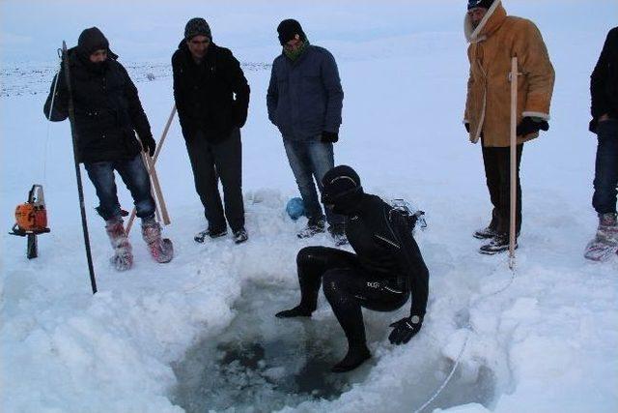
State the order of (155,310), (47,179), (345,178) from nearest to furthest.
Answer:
1. (345,178)
2. (155,310)
3. (47,179)

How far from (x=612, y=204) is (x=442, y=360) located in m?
1.76

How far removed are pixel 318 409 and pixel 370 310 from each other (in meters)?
1.09

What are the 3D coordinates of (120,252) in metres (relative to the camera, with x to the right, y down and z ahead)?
(-1.69, 0.41, 4.57)

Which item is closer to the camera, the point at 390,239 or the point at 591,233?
the point at 390,239

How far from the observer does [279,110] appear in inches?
187

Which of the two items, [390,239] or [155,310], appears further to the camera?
[155,310]

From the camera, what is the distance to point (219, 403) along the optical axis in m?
3.24

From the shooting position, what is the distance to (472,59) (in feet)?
13.4

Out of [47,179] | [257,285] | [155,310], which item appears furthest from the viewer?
[47,179]

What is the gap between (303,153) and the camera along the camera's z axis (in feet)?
15.8

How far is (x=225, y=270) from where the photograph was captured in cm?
452

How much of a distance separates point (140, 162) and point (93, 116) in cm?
56

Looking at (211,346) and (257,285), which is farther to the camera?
(257,285)

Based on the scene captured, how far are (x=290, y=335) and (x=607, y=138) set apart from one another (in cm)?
270

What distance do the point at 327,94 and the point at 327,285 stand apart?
192 centimetres

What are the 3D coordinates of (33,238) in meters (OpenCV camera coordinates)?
(-2.58, 0.30, 4.80)

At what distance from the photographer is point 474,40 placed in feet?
12.9

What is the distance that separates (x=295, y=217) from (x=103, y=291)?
214 cm

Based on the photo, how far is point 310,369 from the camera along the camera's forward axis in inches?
138

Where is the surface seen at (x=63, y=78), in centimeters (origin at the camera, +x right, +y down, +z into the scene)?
(-188, -98, 392)

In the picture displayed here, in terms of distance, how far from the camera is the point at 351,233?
345 centimetres

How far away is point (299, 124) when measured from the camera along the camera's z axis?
4.58 metres
